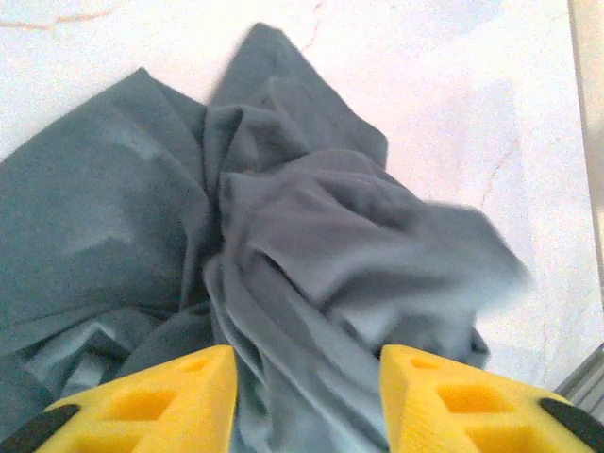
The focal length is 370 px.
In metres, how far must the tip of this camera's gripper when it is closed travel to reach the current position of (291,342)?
0.052

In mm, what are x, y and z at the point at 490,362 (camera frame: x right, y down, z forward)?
(202, 147, 396)

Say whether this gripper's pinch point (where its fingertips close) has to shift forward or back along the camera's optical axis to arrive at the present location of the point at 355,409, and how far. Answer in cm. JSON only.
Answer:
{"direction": "forward", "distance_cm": 4.7}

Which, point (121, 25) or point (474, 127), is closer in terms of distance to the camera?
point (121, 25)

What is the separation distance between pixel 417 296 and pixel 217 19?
20.9cm

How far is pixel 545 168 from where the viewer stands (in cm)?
48.1

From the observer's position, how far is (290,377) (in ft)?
0.462

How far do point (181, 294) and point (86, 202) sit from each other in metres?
0.066

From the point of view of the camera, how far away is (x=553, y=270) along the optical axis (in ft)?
1.594

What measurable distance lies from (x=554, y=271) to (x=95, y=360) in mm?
534

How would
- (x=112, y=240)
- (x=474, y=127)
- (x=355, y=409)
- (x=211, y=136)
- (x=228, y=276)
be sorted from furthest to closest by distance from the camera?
(x=474, y=127), (x=211, y=136), (x=112, y=240), (x=228, y=276), (x=355, y=409)

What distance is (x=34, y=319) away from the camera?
169 mm

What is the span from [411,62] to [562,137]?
0.319 meters

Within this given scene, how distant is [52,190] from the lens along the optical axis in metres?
0.173

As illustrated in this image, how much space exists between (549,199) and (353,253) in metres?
0.458

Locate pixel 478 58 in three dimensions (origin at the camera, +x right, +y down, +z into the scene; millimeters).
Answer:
(193, -183, 403)

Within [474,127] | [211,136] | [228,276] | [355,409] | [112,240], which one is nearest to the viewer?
[355,409]

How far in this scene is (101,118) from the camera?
0.179 m

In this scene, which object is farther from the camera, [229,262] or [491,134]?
[491,134]

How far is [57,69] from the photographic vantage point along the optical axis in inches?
7.36

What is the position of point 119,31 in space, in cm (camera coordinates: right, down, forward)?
(-10.2, -10.8, 20.4)

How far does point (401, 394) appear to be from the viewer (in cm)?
7.6

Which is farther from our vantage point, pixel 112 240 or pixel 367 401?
pixel 112 240

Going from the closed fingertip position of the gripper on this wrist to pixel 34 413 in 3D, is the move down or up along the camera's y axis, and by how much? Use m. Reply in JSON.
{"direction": "down", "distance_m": 0.051}

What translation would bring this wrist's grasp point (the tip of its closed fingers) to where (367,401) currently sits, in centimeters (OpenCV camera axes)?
(2.3, 3.2, 4.7)

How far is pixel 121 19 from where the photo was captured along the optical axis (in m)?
0.204

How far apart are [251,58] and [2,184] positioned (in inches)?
6.10
